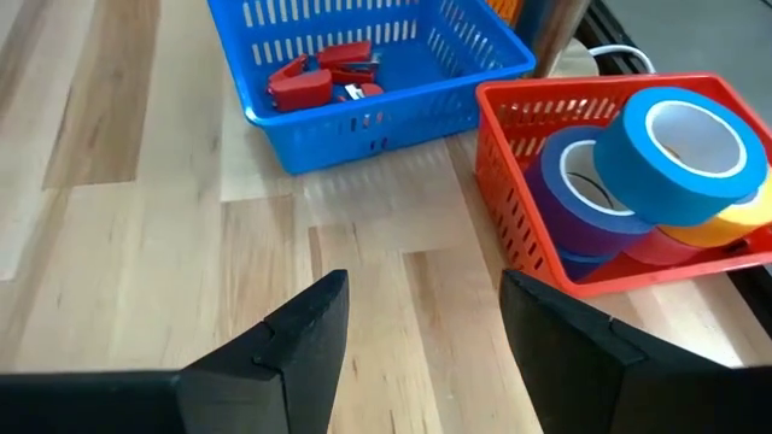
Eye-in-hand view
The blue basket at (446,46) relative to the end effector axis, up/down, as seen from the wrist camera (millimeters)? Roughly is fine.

up: 72 millimeters

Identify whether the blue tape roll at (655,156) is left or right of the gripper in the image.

right

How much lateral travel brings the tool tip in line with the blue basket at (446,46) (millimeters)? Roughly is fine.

right: 26 millimeters

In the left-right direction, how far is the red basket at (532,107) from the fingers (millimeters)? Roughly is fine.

right: 65 millimeters

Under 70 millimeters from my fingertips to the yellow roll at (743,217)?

no

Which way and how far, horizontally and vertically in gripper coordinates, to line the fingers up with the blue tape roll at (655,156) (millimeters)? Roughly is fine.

right: 95 millimeters, up: 24 millimeters

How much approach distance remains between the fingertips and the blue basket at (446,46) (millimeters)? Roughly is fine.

approximately 198 millimeters

